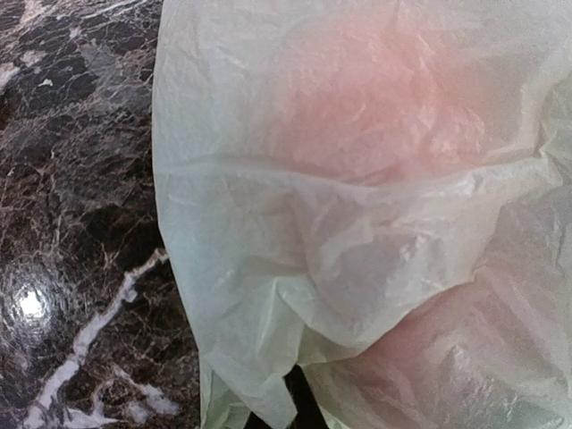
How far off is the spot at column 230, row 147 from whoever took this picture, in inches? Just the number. 4.1
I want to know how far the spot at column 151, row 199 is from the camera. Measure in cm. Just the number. 9.6
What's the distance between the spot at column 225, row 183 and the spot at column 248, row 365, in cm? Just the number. 6.1
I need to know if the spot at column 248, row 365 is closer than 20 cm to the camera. Yes
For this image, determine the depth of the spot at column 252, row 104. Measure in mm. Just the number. 108
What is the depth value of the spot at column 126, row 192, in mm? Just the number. 93
